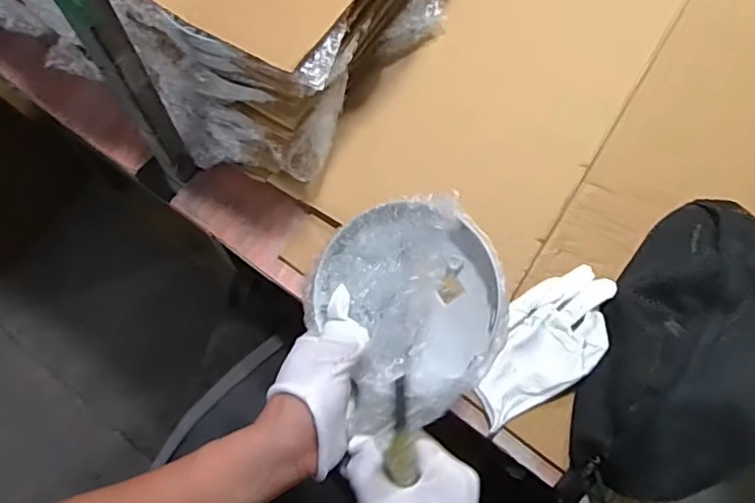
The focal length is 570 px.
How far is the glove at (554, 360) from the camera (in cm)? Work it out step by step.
Edges: (614, 282), (491, 434)
Real span ≈ 17.4 cm
Apparent span = √((614 − 491)² + (434 − 282)²) = 196 px
Distance from the camera = focal length × real span / apparent span = 570 × 17.4 / 196 = 50.6 cm
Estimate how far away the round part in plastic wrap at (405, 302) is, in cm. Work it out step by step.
Edges: (412, 197), (412, 428)
Real span ≈ 16.5 cm
Apparent span = 428 − 197 = 231 px
Distance from the camera = focal length × real span / apparent span = 570 × 16.5 / 231 = 40.7 cm
